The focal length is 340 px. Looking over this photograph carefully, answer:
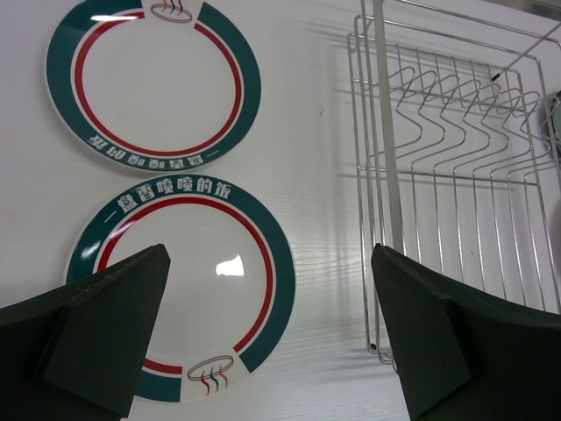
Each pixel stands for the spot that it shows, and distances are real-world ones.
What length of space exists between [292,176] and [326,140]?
0.206 feet

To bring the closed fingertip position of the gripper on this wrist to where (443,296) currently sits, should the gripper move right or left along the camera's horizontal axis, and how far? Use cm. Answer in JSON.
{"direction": "right", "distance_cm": 4.7}

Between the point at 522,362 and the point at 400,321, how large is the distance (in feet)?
0.193

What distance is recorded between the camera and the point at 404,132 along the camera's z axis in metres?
0.431

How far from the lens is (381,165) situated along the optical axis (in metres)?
0.410

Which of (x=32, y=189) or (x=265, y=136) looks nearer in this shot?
(x=32, y=189)

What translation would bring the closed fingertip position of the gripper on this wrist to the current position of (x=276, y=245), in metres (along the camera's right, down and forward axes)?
(0.000, 0.016, 0.192)

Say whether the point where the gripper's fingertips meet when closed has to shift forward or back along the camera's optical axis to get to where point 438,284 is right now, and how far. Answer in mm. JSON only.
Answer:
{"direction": "back", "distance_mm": 53}

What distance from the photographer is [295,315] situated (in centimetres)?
34.3

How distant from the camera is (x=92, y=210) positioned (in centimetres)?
30.4

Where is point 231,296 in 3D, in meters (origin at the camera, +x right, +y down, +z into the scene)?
(-0.049, 0.081, 0.326)

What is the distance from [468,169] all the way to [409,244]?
0.477 ft

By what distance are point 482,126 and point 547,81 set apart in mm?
180

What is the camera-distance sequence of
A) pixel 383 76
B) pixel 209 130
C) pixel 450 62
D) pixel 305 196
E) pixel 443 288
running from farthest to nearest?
pixel 450 62, pixel 305 196, pixel 209 130, pixel 383 76, pixel 443 288

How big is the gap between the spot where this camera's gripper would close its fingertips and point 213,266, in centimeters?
19.0

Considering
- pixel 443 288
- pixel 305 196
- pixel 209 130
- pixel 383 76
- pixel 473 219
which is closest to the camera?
pixel 443 288

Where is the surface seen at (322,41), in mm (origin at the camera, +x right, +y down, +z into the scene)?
(47, -208, 420)

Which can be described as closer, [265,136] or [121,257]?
[121,257]

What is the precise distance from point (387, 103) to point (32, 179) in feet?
1.065

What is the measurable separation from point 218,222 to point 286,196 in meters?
0.077

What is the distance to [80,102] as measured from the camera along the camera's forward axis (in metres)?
0.313

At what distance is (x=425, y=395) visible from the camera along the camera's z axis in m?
0.095

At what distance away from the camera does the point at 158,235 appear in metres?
0.316

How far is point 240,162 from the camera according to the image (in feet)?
1.168

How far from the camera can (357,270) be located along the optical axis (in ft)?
1.225

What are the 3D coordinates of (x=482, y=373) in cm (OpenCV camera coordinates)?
(4.0, 3.2, 6.8)

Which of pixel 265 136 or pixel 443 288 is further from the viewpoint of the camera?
pixel 265 136
